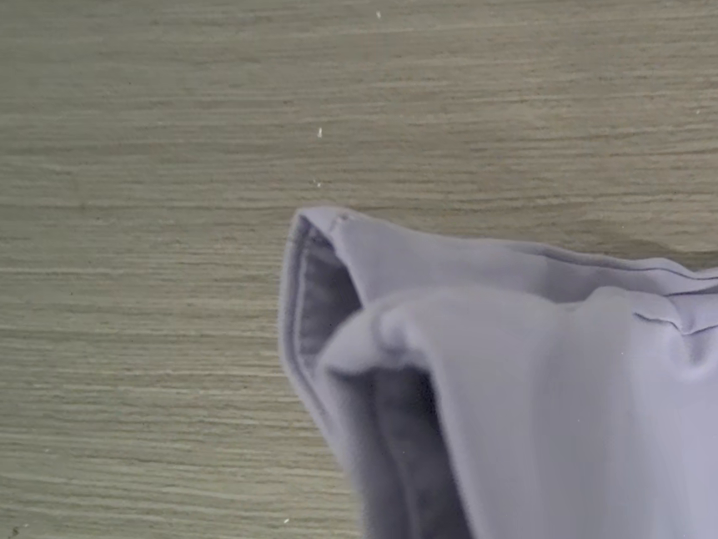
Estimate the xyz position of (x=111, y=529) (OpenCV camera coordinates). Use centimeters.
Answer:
(-10.0, 10.6, 27.5)

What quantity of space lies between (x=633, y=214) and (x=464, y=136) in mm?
78

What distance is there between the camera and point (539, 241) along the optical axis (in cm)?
21.8

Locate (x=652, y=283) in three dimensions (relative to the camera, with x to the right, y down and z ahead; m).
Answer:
(0.109, 0.004, 0.191)

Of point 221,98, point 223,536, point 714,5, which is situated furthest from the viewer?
point 221,98

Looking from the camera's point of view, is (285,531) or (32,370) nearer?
(285,531)

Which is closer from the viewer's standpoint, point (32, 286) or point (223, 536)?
point (223, 536)

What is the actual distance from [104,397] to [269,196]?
11.0cm

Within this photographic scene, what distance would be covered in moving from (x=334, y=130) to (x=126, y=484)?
0.168 meters

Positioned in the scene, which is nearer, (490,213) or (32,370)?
(490,213)

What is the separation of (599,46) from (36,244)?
10.42 inches

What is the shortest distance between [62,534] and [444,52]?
25.4 centimetres

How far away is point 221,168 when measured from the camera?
284 millimetres

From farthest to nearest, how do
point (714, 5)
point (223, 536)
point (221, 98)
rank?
point (221, 98) > point (223, 536) > point (714, 5)

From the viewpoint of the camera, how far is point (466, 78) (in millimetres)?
244

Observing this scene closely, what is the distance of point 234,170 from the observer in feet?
0.924

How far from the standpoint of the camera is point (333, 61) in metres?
0.272

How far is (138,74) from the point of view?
311 mm

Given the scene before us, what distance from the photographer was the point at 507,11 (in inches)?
9.53

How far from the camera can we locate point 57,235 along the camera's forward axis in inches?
12.25

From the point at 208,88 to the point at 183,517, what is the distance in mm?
177

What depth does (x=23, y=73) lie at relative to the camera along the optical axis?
0.333 meters

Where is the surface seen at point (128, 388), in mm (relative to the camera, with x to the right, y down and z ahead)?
(-93, 50, 284)
